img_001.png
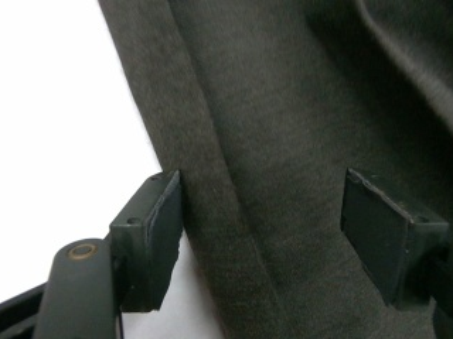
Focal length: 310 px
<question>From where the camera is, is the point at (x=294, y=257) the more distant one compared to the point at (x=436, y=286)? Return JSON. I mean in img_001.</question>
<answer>{"estimate": true}</answer>
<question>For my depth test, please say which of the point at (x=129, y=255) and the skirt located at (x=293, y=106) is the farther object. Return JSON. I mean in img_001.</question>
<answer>{"estimate": "skirt located at (x=293, y=106)"}</answer>
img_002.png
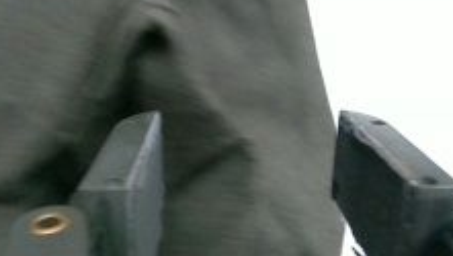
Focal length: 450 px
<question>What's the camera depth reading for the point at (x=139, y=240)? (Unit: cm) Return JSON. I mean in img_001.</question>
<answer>{"estimate_cm": 6.7}</answer>
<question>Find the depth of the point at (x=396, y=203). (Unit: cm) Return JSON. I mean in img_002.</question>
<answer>{"estimate_cm": 7.7}</answer>
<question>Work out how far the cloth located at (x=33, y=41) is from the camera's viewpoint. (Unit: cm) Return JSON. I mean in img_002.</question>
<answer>{"estimate_cm": 15.2}</answer>
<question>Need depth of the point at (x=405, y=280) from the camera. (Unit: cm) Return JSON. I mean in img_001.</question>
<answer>{"estimate_cm": 6.8}</answer>
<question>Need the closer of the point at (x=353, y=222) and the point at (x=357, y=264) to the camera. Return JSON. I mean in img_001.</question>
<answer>{"estimate": "point at (x=353, y=222)"}</answer>
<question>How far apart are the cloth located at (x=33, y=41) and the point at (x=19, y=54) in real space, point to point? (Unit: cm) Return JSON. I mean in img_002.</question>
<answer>{"estimate_cm": 0.7}</answer>
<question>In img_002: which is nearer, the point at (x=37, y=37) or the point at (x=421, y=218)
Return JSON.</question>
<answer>{"estimate": "point at (x=421, y=218)"}</answer>
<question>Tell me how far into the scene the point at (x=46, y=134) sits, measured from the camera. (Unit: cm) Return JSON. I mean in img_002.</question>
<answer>{"estimate_cm": 15.3}</answer>
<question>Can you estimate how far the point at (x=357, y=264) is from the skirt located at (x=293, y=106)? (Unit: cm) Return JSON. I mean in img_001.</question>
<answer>{"estimate_cm": 6.4}</answer>
